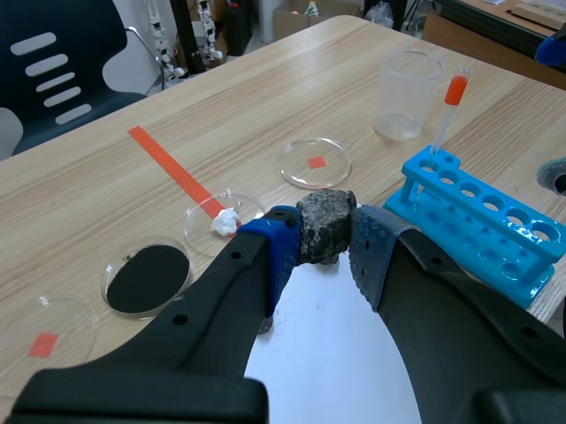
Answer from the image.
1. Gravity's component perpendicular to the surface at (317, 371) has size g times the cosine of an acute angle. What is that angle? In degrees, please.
0
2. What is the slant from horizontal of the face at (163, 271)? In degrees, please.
3
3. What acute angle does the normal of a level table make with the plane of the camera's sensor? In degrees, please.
50
